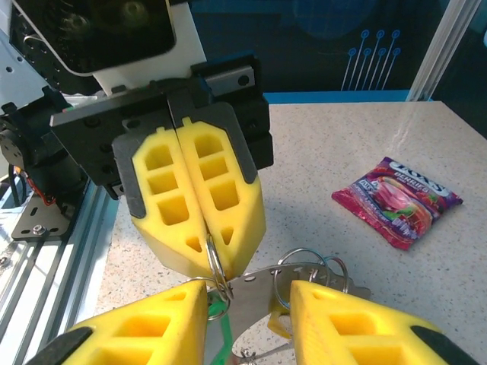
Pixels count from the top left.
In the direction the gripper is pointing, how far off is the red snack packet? 31cm
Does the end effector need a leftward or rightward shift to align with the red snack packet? Right
